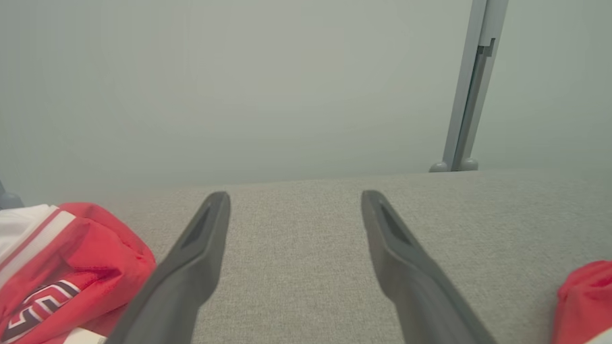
Input: Checking: how far is point 63,60 from my camera right now?
Output: 22.8 in
Input: What depth does the camera see point 163,216 at?
Output: 15.1 in
Input: How far is point 36,319 from where the picture was taken?
Output: 8.0 in
